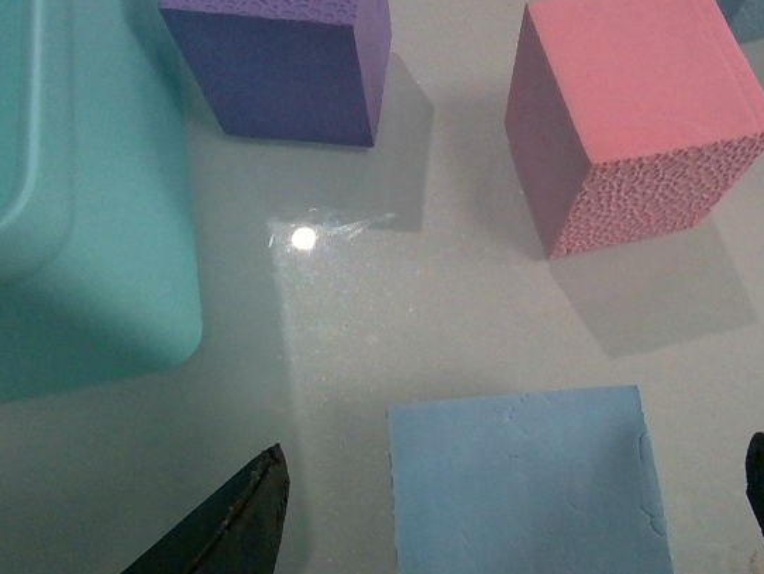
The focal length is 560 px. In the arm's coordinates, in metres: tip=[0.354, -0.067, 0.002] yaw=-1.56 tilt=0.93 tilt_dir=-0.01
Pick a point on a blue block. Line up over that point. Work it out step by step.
Blue block: pixel (530, 538)
Going straight down, the gripper lands at: (486, 460)
Error right in the image ≈ 0.009 m
Error up in the image ≈ -0.015 m
Image right, in the arm's axes = (cos(yaw), sin(yaw)) = (cos(-1.56), sin(-1.56)) = (0.011, -1.000)
Image up, in the arm's axes = (-sin(yaw), cos(yaw)) = (1.000, 0.011)
Move = error right × image right + error up × image up = 0.009 × (0.011, -1.000) + (-0.015) × (1.000, 0.011) = (-0.015, -0.009) m
New position = tip + move = (0.354, -0.067) + (-0.015, -0.009) = (0.339, -0.076) m
Length of the move = √((-0.015)² + (-0.009)²) = 0.017 m
Lined up before the move (within 0.02 m)? 0.017 < 0.02, so yes
